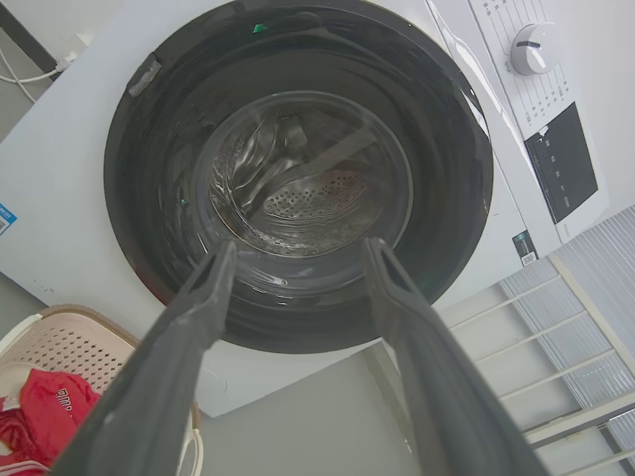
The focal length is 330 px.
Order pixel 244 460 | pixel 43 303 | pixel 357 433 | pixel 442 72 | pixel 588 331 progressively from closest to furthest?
pixel 442 72 → pixel 43 303 → pixel 244 460 → pixel 357 433 → pixel 588 331

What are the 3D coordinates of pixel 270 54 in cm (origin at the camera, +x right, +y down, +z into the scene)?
(-5.2, -19.9, 34.4)

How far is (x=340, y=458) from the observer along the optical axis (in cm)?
110.1

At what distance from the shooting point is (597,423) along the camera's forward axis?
1661mm

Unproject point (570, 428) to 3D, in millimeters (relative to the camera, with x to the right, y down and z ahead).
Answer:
(1269, 960, 1647)

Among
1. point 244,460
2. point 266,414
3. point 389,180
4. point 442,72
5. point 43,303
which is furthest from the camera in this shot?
point 266,414

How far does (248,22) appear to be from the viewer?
32.1 centimetres

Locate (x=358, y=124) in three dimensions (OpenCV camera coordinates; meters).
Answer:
(0.052, -0.146, 0.419)

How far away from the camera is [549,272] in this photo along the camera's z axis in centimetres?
194.0

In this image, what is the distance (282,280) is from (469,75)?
1.293ft

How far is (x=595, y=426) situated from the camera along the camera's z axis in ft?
5.502

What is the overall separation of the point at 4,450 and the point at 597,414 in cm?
225.5

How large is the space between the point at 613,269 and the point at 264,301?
2.235m

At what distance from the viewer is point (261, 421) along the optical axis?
0.874 metres

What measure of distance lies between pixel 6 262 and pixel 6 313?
0.084 metres

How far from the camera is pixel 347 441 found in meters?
1.190

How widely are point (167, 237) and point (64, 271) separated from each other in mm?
204

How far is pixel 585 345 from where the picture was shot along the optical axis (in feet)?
5.893

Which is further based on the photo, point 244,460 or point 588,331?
point 588,331

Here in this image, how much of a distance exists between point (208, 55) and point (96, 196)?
0.830 feet

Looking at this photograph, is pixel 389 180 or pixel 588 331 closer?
pixel 389 180

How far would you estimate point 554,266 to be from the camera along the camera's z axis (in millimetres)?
1927

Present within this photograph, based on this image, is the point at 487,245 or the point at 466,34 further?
the point at 487,245
